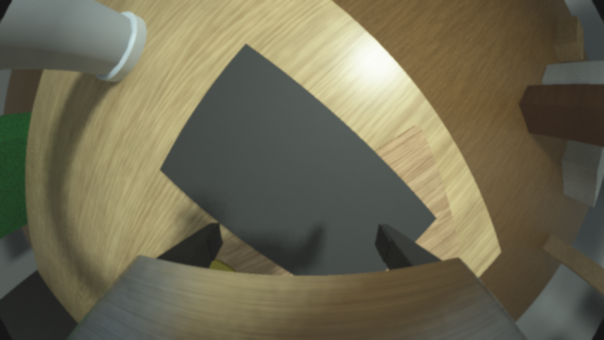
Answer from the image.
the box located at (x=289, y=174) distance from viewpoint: 17 cm.
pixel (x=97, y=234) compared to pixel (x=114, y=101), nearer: Pixel (x=114, y=101).
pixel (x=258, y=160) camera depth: 17 cm.
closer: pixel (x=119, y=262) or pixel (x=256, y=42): Pixel (x=256, y=42).
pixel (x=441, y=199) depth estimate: 20 cm.
